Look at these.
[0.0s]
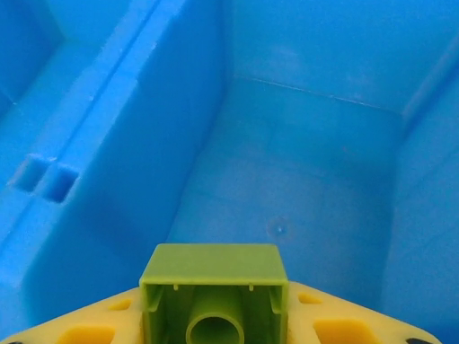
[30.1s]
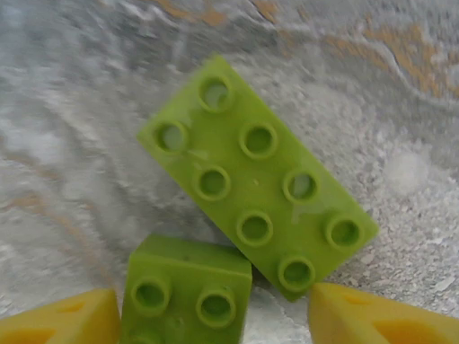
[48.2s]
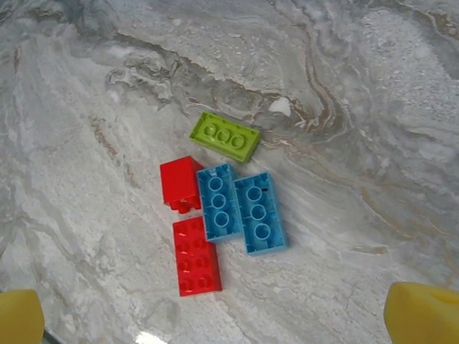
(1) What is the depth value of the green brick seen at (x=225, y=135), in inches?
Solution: 13
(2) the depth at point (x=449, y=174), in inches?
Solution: 11
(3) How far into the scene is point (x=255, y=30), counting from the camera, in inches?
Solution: 15
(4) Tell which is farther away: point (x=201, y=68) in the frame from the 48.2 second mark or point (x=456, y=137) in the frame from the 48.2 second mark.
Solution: point (x=201, y=68) in the frame from the 48.2 second mark
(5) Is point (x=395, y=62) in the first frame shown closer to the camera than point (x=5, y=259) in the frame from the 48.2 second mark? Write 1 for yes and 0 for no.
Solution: 1
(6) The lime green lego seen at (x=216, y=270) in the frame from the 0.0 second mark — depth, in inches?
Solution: 3
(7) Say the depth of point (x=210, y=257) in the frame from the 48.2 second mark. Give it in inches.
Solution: 12
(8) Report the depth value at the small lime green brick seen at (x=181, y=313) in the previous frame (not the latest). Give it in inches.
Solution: 3
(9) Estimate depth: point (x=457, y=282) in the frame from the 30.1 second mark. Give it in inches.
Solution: 4
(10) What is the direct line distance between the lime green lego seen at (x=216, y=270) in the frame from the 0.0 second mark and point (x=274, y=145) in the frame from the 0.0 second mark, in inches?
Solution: 7
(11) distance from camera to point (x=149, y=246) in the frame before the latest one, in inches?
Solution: 4
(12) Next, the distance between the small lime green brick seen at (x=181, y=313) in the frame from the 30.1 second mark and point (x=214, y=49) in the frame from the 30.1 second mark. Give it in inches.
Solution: 3
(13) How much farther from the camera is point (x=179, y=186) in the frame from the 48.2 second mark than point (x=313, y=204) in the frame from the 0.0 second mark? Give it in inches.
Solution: 3
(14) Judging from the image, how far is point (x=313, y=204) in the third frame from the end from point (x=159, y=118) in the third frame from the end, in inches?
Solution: 4
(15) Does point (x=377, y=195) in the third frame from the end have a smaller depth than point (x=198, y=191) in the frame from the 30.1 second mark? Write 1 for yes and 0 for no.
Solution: 0
